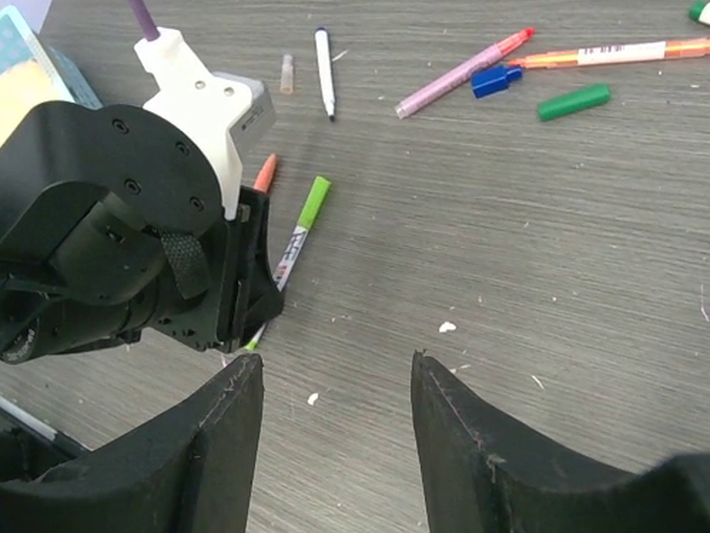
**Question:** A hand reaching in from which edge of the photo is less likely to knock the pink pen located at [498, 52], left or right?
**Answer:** Left

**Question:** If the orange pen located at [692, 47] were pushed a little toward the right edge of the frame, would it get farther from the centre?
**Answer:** Yes

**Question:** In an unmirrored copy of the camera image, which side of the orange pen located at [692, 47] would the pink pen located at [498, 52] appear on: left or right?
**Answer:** Left

